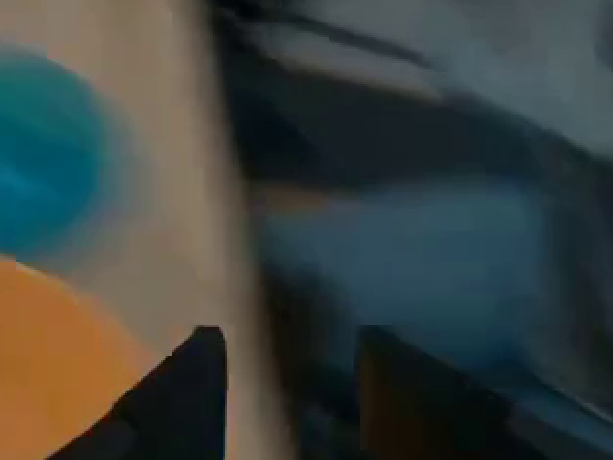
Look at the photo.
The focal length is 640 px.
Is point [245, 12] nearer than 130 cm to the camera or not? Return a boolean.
True
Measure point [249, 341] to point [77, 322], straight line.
Roughly 17.6 cm.
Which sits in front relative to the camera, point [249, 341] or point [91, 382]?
Point [91, 382].
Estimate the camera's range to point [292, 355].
Roughly 40.2 cm.
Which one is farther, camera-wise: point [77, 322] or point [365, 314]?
Point [365, 314].
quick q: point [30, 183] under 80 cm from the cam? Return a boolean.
True
